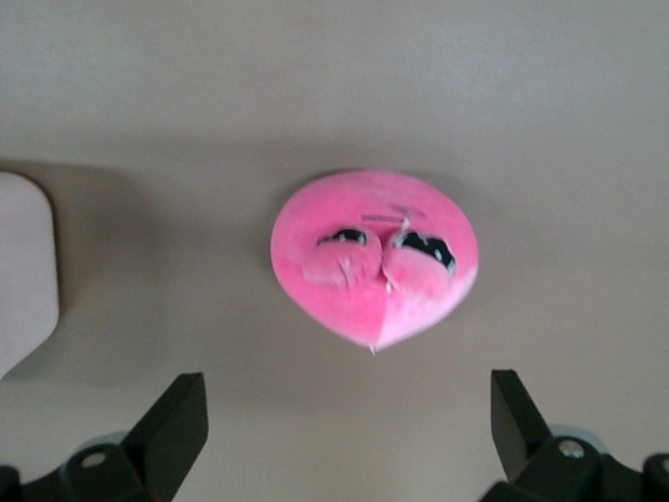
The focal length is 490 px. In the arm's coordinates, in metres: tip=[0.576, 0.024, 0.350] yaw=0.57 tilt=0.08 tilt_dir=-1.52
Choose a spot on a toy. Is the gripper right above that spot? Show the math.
Toy: at (377, 264)
Spot straight below the gripper: (373, 240)
Error right in the picture ≈ 0.003 m
Error up in the picture ≈ -0.014 m
Picture right, in the arm's axes = (cos(yaw), sin(yaw)) = (cos(0.57), sin(0.57)) = (0.842, 0.540)
Picture up, in the arm's axes = (-sin(yaw), cos(yaw)) = (-0.540, 0.842)
Move = error right × picture right + error up × picture up = 0.003 × (0.842, 0.540) + (-0.014) × (-0.540, 0.842) = (0.010, -0.010) m
Goal = tip + move = (0.576, 0.024) + (0.010, -0.010) = (0.586, 0.014) m
Distance to move = √(0.010² + (-0.010)²) = 0.014 m
Lined up (within 0.02 m)? 0.014 < 0.02, so yes
